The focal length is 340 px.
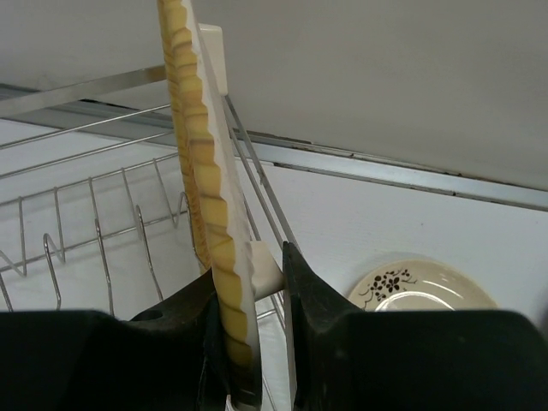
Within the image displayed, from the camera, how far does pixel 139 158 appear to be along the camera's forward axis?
0.35 meters

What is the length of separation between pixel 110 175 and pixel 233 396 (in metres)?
0.30

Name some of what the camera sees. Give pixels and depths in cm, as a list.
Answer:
- small cream plate (424,287): 30.0 cm

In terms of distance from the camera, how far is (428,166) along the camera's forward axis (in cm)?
38.0

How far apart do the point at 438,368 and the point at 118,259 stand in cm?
31.2

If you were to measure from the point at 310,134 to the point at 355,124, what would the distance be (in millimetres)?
50

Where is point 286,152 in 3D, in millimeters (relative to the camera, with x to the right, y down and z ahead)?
(12, -60, 369)

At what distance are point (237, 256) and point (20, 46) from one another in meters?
0.38

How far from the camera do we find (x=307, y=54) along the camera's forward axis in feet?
0.94

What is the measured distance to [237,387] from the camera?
0.306 feet

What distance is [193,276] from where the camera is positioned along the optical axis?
29.7 centimetres

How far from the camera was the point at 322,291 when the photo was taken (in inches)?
3.57

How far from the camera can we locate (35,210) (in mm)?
314

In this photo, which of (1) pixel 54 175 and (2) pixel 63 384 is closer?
(2) pixel 63 384

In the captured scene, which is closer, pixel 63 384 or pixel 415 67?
pixel 63 384

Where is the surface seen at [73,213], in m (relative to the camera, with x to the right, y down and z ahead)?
(-0.190, 0.005, 0.316)

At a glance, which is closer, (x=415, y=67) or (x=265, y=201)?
(x=415, y=67)

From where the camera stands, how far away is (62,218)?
1.025 feet
